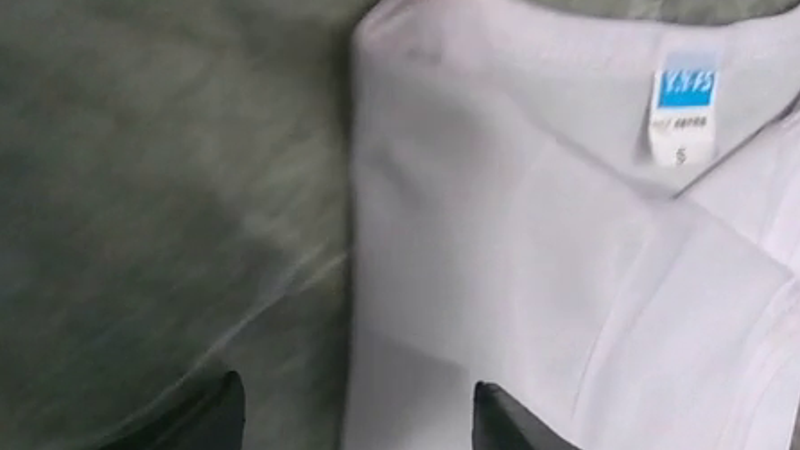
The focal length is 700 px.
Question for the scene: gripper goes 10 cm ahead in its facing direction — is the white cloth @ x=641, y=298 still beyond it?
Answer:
Nope.
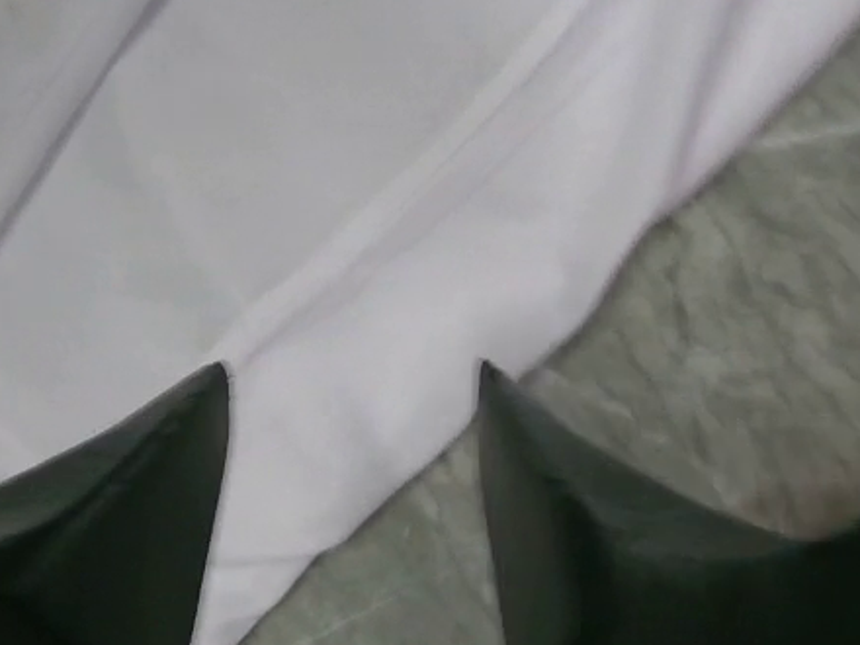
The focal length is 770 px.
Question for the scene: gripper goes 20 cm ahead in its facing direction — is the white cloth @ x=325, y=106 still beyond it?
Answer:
Nope.
